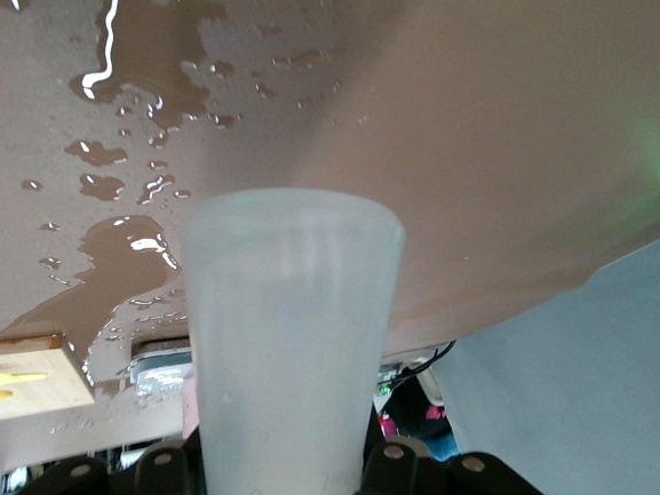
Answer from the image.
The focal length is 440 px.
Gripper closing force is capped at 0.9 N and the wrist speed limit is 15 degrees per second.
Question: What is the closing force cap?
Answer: 0.9 N

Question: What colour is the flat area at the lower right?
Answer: It is a pale greyish blue.

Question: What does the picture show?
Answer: A frosted, translucent cup-like object stands out in front of a wet, brownish surface, with dark gripper parts along the bottom edge.

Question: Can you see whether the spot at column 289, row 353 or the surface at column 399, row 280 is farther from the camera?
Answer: The surface at column 399, row 280

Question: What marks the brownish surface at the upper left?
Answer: It is marked with scattered droplets and small puddles of clear liquid.

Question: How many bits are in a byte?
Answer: Eight bits

